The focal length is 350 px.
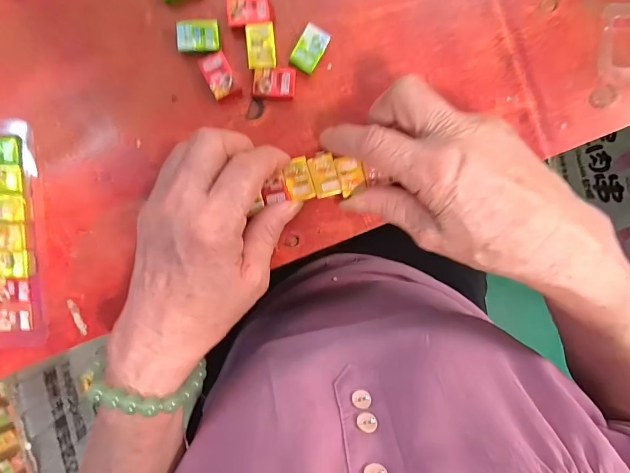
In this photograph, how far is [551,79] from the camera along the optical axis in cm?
23.2

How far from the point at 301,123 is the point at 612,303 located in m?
0.20

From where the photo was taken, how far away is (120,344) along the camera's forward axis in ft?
0.62

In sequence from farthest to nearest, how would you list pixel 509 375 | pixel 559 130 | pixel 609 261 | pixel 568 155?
pixel 568 155
pixel 559 130
pixel 509 375
pixel 609 261

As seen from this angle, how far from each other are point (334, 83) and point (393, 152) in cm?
7.8

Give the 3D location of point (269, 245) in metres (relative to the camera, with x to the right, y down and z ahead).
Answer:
(-0.027, 0.006, 0.210)

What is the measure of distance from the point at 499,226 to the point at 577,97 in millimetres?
137

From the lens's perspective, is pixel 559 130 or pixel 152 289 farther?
pixel 559 130

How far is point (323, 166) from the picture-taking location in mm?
223

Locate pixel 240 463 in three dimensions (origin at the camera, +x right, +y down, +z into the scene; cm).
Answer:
(-4.3, 13.0, 20.2)

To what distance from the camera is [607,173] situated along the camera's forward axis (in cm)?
75.6

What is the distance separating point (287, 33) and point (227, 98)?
0.06 meters

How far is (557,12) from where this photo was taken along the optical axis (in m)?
0.23

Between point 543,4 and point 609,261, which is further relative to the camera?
point 543,4

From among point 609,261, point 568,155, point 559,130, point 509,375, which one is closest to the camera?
point 609,261

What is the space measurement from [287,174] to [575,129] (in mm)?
195

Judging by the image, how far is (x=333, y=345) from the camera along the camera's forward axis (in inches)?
10.22

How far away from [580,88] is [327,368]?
25.3 cm

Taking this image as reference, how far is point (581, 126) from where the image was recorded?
23.5 cm

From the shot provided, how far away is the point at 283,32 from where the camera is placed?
0.733 feet

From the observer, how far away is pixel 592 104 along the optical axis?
0.23 metres

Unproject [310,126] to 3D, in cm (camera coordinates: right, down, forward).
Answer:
(-0.3, -7.2, 22.9)

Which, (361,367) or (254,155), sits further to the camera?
(361,367)
